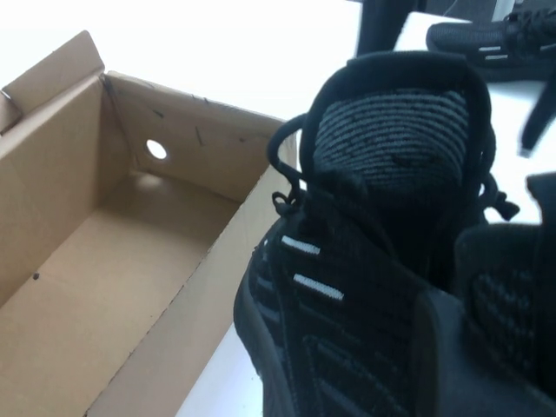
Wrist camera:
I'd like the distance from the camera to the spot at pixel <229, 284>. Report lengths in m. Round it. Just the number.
0.41

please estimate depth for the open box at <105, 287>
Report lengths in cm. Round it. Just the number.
48

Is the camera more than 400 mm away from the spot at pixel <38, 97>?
yes

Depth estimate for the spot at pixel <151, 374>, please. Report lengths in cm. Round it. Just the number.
34

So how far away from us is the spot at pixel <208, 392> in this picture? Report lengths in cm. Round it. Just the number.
42

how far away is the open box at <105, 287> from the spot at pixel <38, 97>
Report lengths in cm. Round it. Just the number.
24

